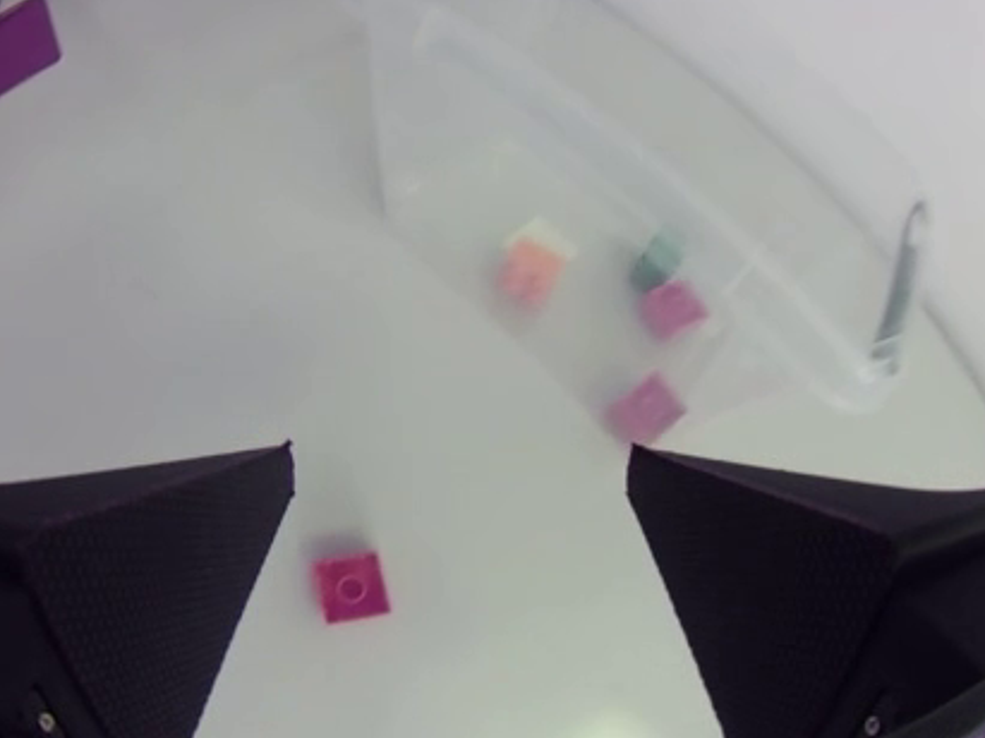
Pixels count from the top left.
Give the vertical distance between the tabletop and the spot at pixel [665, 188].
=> 17.6cm
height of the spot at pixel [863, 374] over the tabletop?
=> 17.5cm
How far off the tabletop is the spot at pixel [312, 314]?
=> 0.0cm
